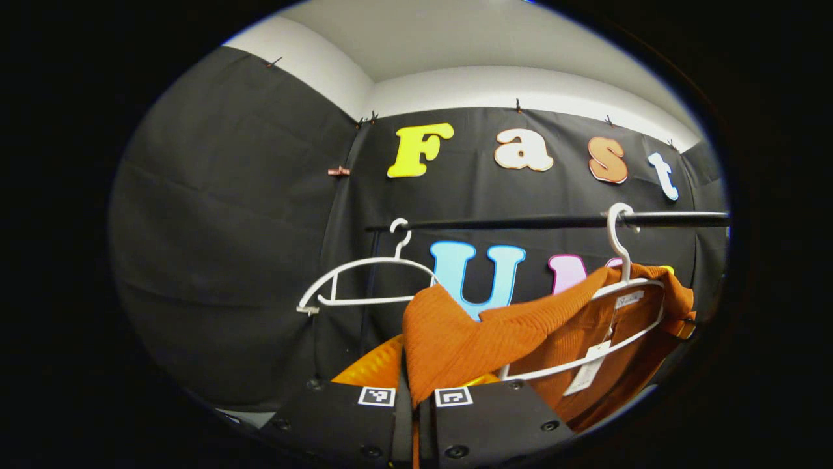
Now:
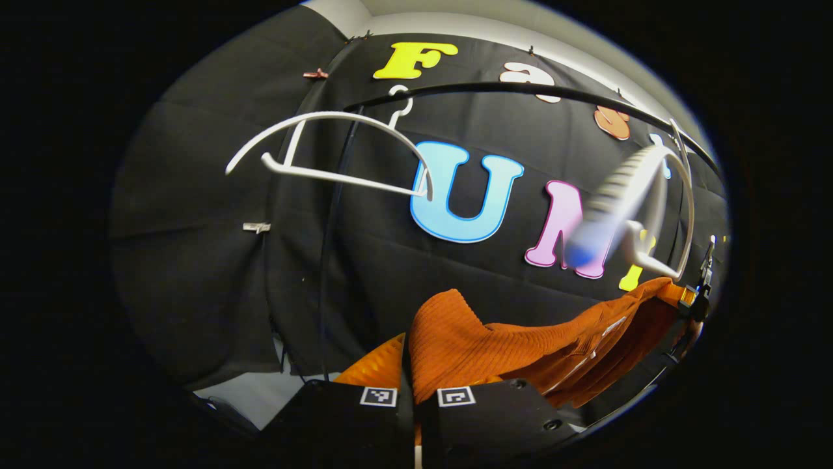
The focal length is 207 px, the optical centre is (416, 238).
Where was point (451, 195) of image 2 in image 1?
[464, 286]
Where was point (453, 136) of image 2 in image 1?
[461, 233]
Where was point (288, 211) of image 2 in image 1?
hidden
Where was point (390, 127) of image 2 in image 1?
[398, 259]
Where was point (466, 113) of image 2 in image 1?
[469, 207]
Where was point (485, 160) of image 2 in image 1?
[490, 251]
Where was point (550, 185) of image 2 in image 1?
[552, 260]
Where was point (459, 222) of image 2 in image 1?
[473, 307]
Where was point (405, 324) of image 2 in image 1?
hidden
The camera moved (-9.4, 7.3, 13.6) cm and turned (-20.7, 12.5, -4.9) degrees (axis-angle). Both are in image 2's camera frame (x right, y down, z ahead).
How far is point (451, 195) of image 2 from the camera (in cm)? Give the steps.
Match in image 1: (464, 286)
Lens distortion: too large to triangulate
Depth ≈ 58.5 cm
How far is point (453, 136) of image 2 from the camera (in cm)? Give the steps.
Match in image 1: (461, 233)
Lens distortion: too large to triangulate
Depth ≈ 55.3 cm
